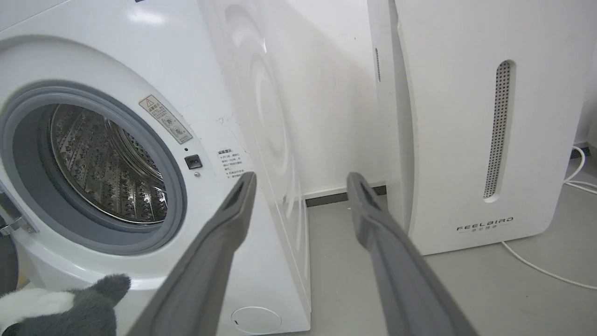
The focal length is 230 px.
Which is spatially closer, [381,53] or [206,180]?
[206,180]

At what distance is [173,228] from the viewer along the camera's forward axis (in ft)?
1.40

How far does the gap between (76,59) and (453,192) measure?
744mm

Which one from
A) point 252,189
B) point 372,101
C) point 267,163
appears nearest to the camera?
point 252,189

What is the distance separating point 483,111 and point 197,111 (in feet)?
1.73

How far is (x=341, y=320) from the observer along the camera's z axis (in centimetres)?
55.8

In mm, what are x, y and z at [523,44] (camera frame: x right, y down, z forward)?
(408, -219, 392)

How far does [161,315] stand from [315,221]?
887 mm

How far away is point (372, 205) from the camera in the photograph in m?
0.10

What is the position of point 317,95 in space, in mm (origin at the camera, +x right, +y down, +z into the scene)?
(71, -248, 806)

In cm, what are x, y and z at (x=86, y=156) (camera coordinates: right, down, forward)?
(-49.5, -2.4, 52.4)

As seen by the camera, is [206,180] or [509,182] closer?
[206,180]

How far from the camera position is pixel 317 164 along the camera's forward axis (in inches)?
36.08

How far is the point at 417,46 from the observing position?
41.0cm

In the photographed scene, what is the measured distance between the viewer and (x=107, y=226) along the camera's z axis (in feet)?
1.69

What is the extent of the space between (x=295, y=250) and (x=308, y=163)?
0.45 meters

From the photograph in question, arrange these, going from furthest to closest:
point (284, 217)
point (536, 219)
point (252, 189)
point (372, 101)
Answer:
point (372, 101), point (536, 219), point (284, 217), point (252, 189)

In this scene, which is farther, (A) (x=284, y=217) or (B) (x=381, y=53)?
(B) (x=381, y=53)

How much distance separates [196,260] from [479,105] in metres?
0.56

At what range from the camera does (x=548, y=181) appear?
1.693 feet

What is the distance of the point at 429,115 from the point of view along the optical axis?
459mm

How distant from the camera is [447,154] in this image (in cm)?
49.1

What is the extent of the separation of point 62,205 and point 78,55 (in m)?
0.35
